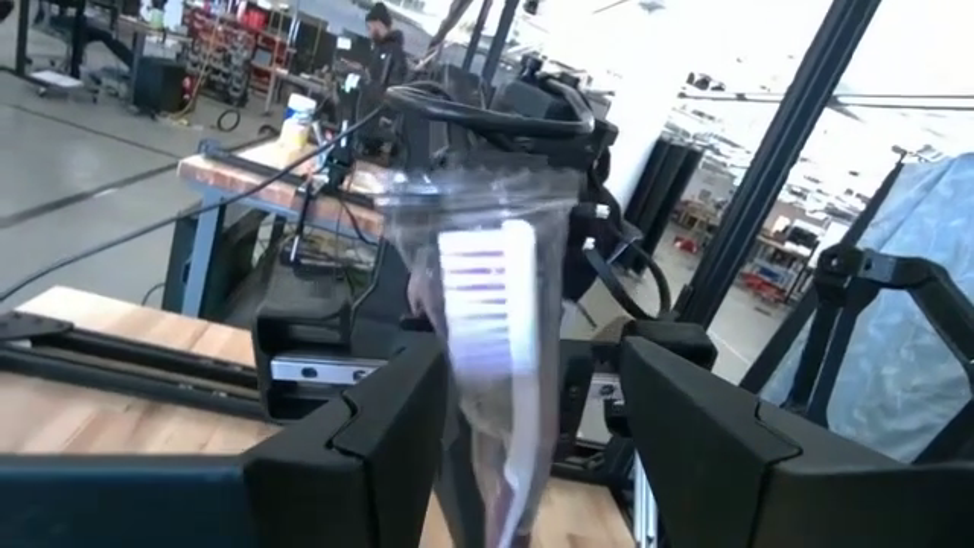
gripper tip distance to the plastic-wrapped toothbrush at x=490, y=329: 16 millimeters
